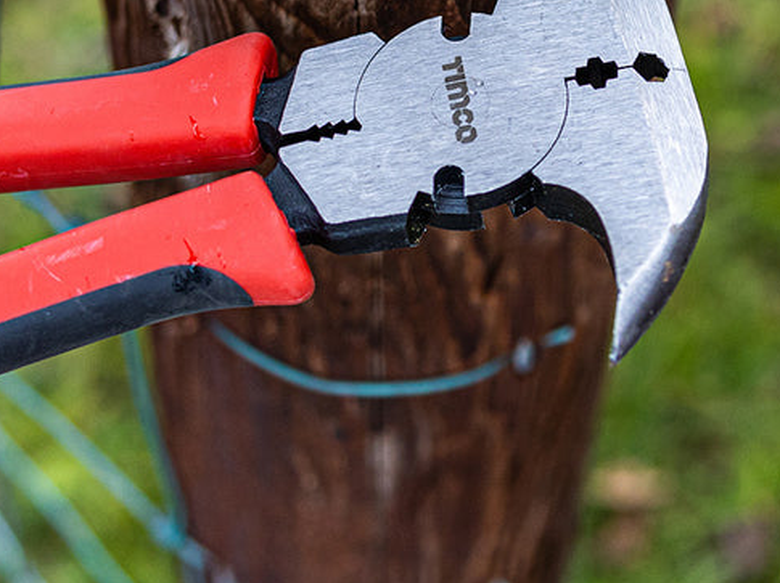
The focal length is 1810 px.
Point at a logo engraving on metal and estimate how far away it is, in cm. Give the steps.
Location: (459, 100)
Edge pixels: (452, 60), (467, 143)
Span in pixels = √((467 - 452)² + (143 - 60)²) = 84 px
Physical span ≈ 1.7 cm
Distance = focal length × physical span / span in pixels = 1810 × 1.7 / 84 = 36.6 cm
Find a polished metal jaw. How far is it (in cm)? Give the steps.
Location: (513, 121)
Edge pixels: (282, 130), (700, 118)
Span in pixels = √((700 - 282)² + (130 - 118)²) = 418 px
Physical span ≈ 8.3 cm
Distance = focal length × physical span / span in pixels = 1810 × 8.3 / 418 = 35.9 cm
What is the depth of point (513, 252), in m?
0.440
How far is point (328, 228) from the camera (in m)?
0.368
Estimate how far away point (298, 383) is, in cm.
47.4
